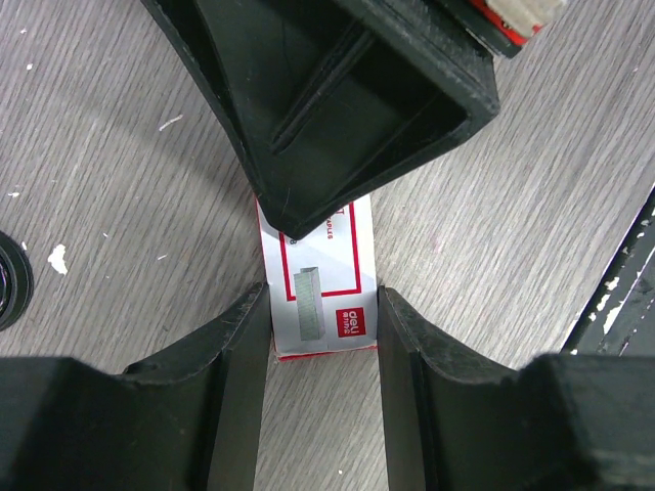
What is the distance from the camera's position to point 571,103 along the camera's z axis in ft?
0.497

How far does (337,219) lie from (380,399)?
0.075 metres

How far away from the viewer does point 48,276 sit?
0.480 ft

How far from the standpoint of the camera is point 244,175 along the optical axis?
0.481 feet

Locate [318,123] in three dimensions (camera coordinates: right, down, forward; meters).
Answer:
(-0.002, -0.028, 0.090)

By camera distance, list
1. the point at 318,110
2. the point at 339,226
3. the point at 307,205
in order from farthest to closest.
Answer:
the point at 339,226
the point at 307,205
the point at 318,110

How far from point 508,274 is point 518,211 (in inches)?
0.99

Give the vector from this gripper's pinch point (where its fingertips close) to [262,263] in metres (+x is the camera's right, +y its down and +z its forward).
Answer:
(-0.022, -0.011, 0.001)

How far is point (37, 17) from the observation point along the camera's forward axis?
0.136 meters

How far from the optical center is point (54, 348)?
15.0 cm

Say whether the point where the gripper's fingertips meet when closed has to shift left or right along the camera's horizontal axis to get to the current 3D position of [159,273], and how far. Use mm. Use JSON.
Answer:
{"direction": "left", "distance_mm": 60}

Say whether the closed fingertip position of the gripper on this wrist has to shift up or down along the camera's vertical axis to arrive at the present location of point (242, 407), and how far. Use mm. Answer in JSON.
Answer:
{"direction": "down", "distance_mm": 20}

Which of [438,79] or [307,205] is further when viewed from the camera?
[307,205]

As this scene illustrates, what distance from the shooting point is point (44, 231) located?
0.474 feet

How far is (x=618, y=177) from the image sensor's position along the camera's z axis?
0.156m

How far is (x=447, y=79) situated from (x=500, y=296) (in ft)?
0.388

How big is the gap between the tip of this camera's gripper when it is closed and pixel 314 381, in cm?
3.7

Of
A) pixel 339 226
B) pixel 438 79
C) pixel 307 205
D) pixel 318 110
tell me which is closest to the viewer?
pixel 438 79

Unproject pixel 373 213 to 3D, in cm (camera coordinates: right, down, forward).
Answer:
(1.7, -1.3, 15.1)

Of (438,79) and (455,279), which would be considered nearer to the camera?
(438,79)

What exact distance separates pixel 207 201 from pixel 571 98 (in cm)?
14.3

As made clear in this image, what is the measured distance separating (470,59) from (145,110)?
11.9cm

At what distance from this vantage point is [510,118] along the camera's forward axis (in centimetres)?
15.1

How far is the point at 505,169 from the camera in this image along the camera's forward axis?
0.153m

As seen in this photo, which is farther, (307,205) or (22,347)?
(22,347)

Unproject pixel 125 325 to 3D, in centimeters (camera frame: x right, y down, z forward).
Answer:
(-7.6, 3.0, 15.0)

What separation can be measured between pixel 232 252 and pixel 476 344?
0.102 metres
